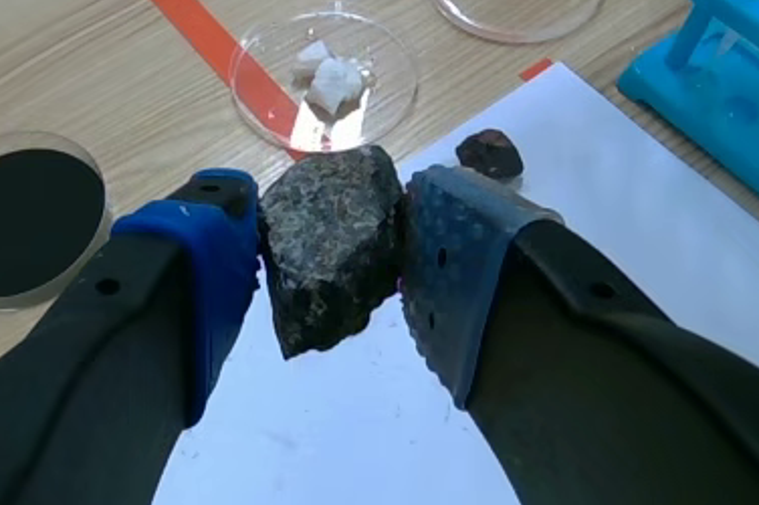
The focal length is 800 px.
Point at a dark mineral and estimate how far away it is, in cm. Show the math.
Location: (330, 215)
Edges: (265, 261), (401, 239)
Apparent size = sqrt((401 - 265)^2 + (261 - 239)^2) = 138 px
Physical size: about 2.5 cm
Depth = focal length * physical size / apparent size = 800 * 2.5 / 138 = 14.5 cm
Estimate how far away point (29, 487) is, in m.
0.073
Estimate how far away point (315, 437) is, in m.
0.302
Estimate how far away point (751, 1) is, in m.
0.303
